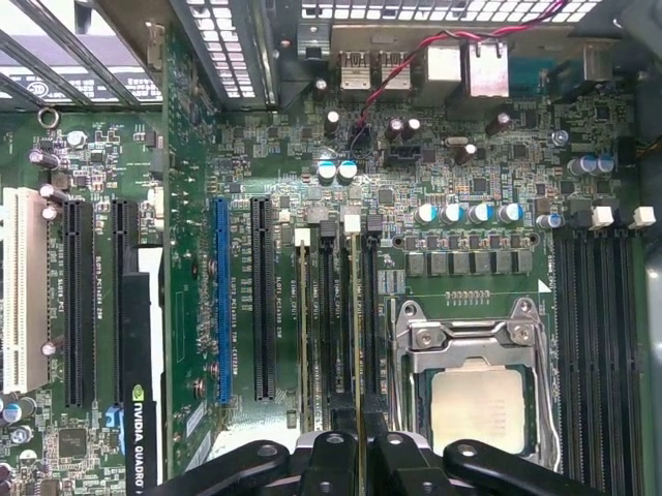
**Question:** From where this photo was taken, how far away is the processor socket at x=478, y=398 in millimetres? Tell me briefly.
**Answer:** Depth: 185 mm.

**Question:** Straight-line distance, the surface at x=98, y=250 to the processor socket at x=478, y=398 in millimetres? Tell me briefly.
**Answer:** 185 mm

**Question:** Between the surface at x=454, y=141 and the surface at x=254, y=217, what's the distance in millimetres? Tell me briefly.
**Answer:** Around 100 mm.

**Question:** I need the actual distance from the surface at x=133, y=285 to the surface at x=76, y=317, not the on-screen one. I need it in millimetres. Answer in a sentence.
**Answer:** It's about 83 mm.

**Question:** Please compute the straight-line distance between the surface at x=417, y=315 and the surface at x=625, y=29. I need it in millimetres. Answer in a sentence.
**Answer:** They're about 143 mm apart.

**Question:** How far away does the surface at x=254, y=217 sit from the point where this was shot in millimetres? Tell me briefly.
**Answer:** About 182 mm from the camera.

**Question:** If I'm looking through this camera, how far away is the surface at x=625, y=29 in millimetres? Answer in a sentence.
**Answer:** I'd say 160 mm.

**Question:** Checking: how far is the surface at x=133, y=285 from my camera right now in millimetres? Answer in a sentence.
**Answer:** The depth is 118 mm.

